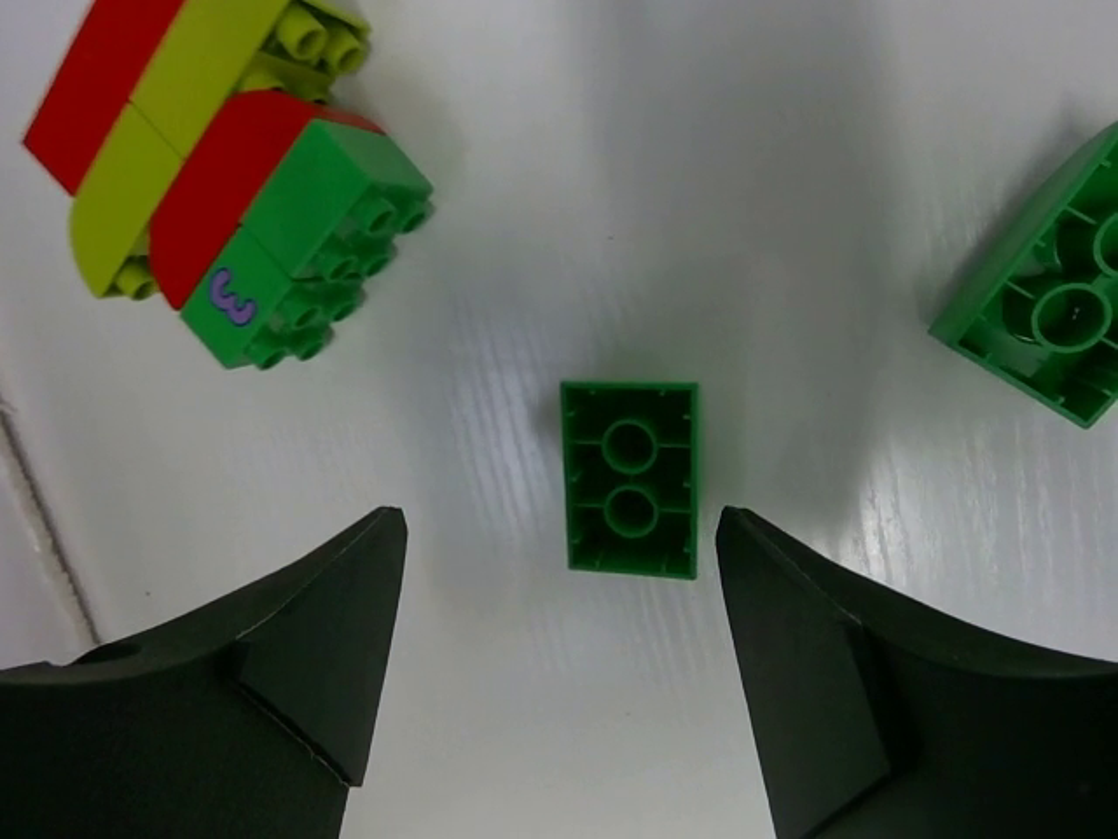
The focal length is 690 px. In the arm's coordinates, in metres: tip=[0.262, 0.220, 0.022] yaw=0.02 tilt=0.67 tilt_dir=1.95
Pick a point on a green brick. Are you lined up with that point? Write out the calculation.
Green brick: pixel (631, 432)
Going straight down, the gripper lands at: (577, 502)
Error right in the picture ≈ 0.011 m
Error up in the picture ≈ 0.017 m
Picture right, in the arm's axes = (cos(yaw), sin(yaw)) = (cos(0.02), sin(0.02)) = (1.000, 0.020)
Picture up, in the arm's axes = (-sin(yaw), cos(yaw)) = (-0.020, 1.000)
Move = error right × picture right + error up × picture up = 0.011 × (1.000, 0.020) + 0.017 × (-0.020, 1.000) = (0.011, 0.017) m
New position = tip + move = (0.262, 0.220) + (0.011, 0.017) = (0.273, 0.237) m
Distance to move = √(0.011² + 0.017²) = 0.02025 m
Lined up (within 0.02 m)? 0.02025 ≥ 0.02, so no
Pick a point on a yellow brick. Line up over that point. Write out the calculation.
Yellow brick: pixel (126, 184)
Going straight down, the gripper lands at: (577, 502)
Error right in the picture ≈ -0.110 m
Error up in the picture ≈ 0.076 m
Picture right, in the arm's axes = (cos(yaw), sin(yaw)) = (cos(0.02), sin(0.02)) = (1.000, 0.020)
Picture up, in the arm's axes = (-sin(yaw), cos(yaw)) = (-0.020, 1.000)
Move = error right × picture right + error up × picture up = -0.110 × (1.000, 0.020) + 0.076 × (-0.020, 1.000) = (-0.112, 0.074) m
New position = tip + move = (0.262, 0.220) + (-0.112, 0.074) = (0.150, 0.294) m
Distance to move = √((-0.112)² + 0.074²) = 0.134 m
Lined up to begin with (within 0.02 m)? 0.134 ≥ 0.02, so no
